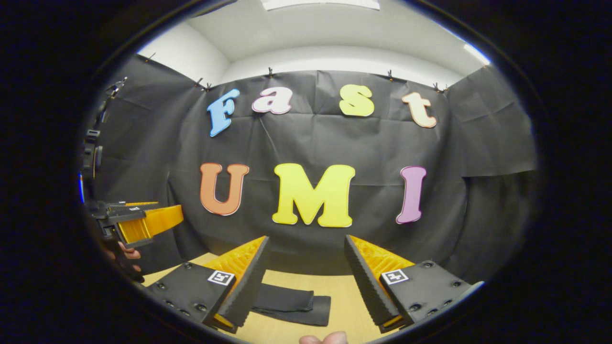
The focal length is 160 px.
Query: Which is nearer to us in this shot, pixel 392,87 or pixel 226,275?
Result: The nearer one is pixel 226,275.
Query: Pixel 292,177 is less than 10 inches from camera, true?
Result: No.
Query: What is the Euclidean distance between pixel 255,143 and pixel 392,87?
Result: It comes to 38.3 inches.
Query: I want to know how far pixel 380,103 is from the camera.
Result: It's about 28.9 inches away.
